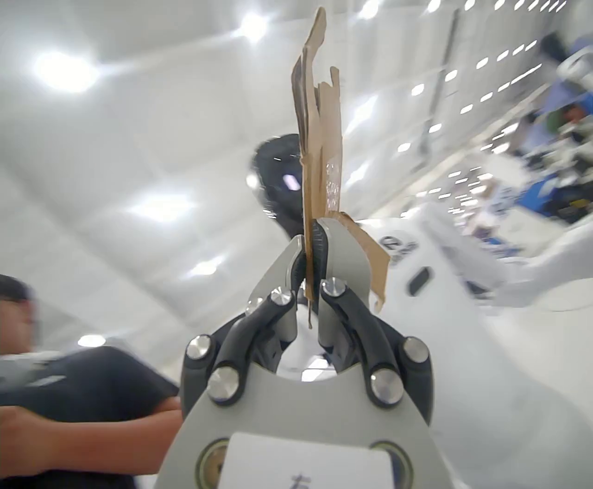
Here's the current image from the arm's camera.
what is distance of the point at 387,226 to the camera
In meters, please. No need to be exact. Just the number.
0.4
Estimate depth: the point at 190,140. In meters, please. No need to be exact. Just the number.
2.9
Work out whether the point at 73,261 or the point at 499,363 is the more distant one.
point at 73,261
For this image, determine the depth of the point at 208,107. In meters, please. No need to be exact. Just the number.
2.8
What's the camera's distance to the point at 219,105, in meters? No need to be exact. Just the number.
2.9
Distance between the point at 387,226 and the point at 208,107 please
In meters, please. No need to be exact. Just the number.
3.2
